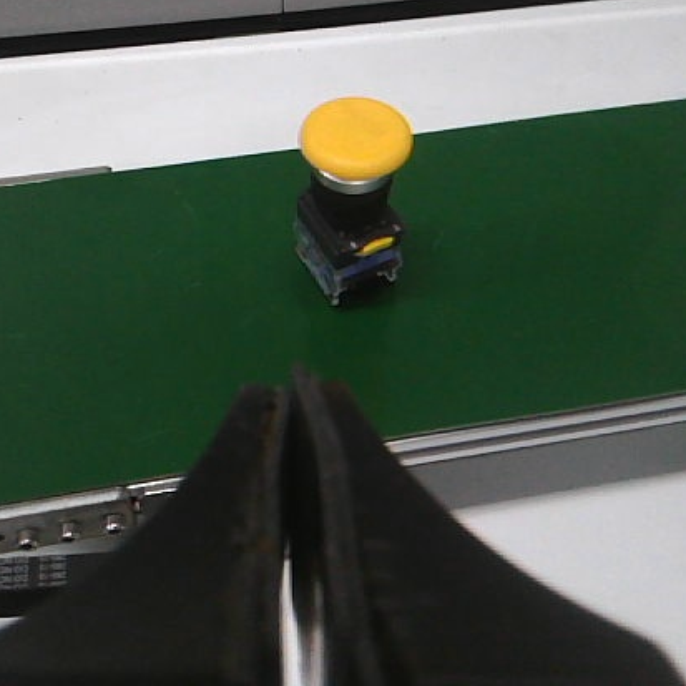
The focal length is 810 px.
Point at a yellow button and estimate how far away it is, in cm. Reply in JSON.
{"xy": [356, 138], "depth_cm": 26.2}
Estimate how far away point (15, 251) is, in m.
0.341
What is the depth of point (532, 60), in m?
0.518
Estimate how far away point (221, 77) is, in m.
0.513
